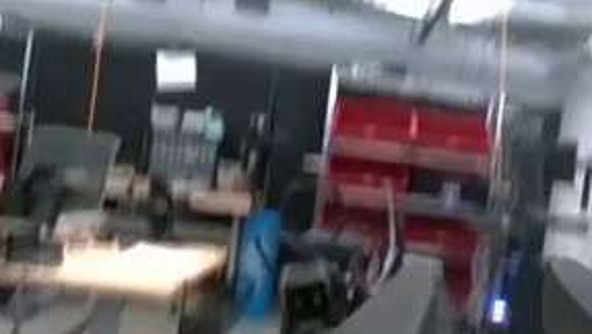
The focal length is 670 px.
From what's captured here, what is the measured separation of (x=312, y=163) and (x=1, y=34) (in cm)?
221.9

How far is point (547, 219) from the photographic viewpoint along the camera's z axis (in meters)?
4.065

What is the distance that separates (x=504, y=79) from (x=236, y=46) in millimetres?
1876

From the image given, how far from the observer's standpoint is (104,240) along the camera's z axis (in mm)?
2565

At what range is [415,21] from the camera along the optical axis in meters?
4.696

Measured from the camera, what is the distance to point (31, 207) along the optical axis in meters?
2.594

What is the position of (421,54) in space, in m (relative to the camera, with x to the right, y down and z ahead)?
(0.893, -0.797, 4.669)

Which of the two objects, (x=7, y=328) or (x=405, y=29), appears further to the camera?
(x=405, y=29)

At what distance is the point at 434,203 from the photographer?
14.384 feet

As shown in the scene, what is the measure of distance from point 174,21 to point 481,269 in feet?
8.792

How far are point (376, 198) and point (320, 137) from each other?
0.580 meters

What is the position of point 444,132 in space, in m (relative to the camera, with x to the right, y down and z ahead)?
(1.026, -0.237, 4.526)

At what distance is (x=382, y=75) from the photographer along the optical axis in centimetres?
467.8

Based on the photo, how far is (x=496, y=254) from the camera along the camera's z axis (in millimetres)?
4165

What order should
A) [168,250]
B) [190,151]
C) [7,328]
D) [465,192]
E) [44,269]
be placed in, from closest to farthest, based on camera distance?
[44,269] → [168,250] → [7,328] → [465,192] → [190,151]

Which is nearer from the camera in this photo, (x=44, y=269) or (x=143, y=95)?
(x=44, y=269)

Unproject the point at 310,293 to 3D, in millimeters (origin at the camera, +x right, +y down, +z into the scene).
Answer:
(15, 118, 629)

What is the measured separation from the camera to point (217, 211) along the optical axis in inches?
177.06

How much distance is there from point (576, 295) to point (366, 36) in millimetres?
4746

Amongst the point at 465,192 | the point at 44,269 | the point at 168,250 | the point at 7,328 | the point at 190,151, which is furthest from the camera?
the point at 190,151

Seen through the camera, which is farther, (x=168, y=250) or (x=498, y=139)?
(x=498, y=139)

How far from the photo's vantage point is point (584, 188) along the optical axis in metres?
4.028

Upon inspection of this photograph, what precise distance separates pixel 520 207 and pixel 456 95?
934 millimetres
